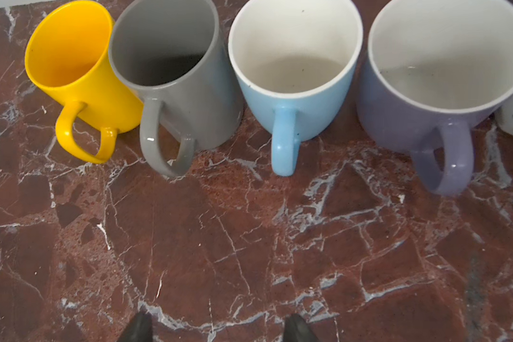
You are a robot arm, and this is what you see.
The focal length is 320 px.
Q1. If the grey mug at (168, 55) should be pushed away from the blue mug at (296, 37), do the fingers go on its right or left side in the camera image?
A1. right

Q2. Suppose a sheet of paper hides the photo's right half. Would most of the yellow mug at (67, 65) be hidden?
A2. no

Q3. If a robot correctly reported which side of the grey mug at (168, 55) the purple mug at (451, 49) is on, what did it report, left or right?
A3. right

Q4. If the yellow mug at (67, 65) rolls and bumps the blue mug at (296, 37), does the blue mug at (296, 37) get pushed right or left as the camera sees it?
A4. right

